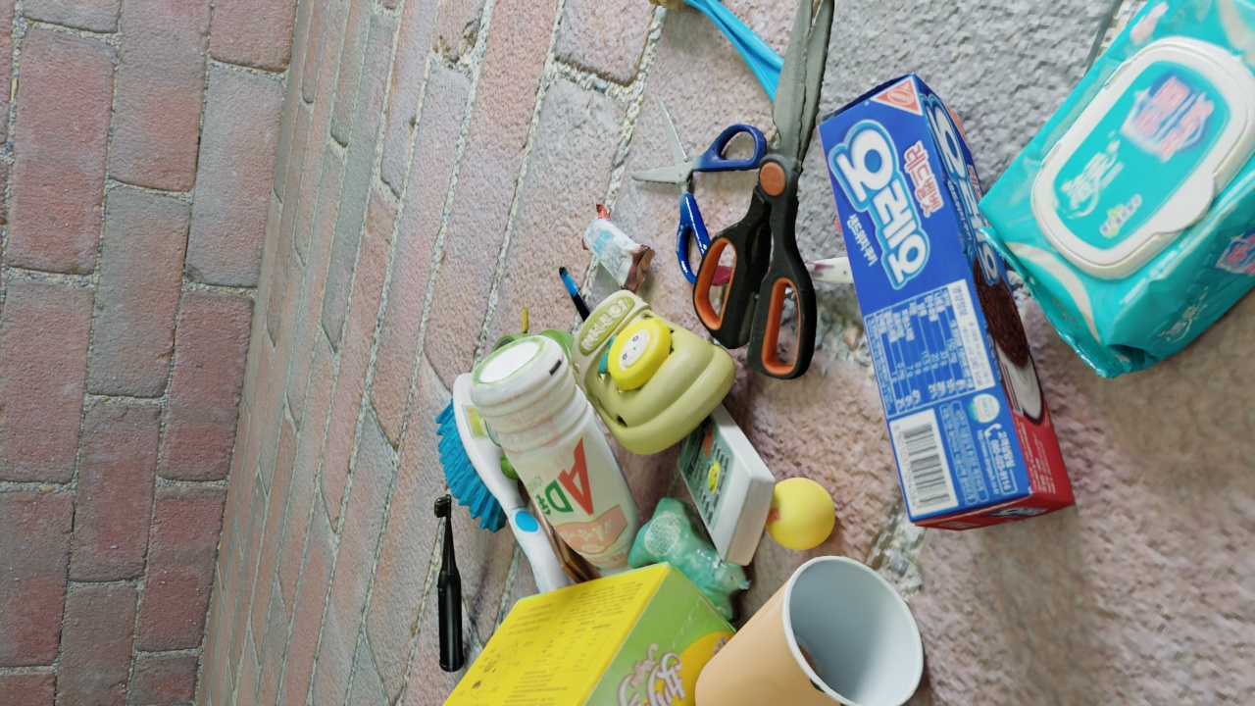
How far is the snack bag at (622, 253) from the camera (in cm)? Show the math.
Edge pixels: (587, 224), (644, 275)
Physical size parallel to the image plane ≈ 6.2 cm
Apparent size = √((644 − 587)² + (275 − 224)²) = 76 px
Focal length ≈ 900 px
Distance from the camera = focal length × physical size ÷ apparent size = 900 × 6.2 ÷ 76 = 73.4 cm
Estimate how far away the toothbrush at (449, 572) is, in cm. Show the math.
Edge pixels: (445, 495), (452, 672)
Physical size parallel to the image plane ≈ 18.2 cm
Apparent size = √((452 − 445)² + (672 − 495)²) = 177 px
Distance from the camera = focal length × physical size ÷ apparent size = 900 × 18.2 ÷ 177 = 92.5 cm
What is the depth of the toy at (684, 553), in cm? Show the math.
Edge pixels: (639, 528), (748, 588)
Physical size parallel to the image plane ≈ 8.1 cm
Apparent size = √((748 − 639)² + (588 − 528)²) = 124 px
Distance from the camera = focal length × physical size ÷ apparent size = 900 × 8.1 ÷ 124 = 58.8 cm
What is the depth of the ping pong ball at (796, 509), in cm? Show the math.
Edge pixels: (800, 477), (800, 550)
Physical size parallel to the image plane ≈ 4.1 cm
Apparent size = 550 − 477 = 73 px
Distance from the camera = focal length × physical size ÷ apparent size = 900 × 4.1 ÷ 73 = 50.5 cm
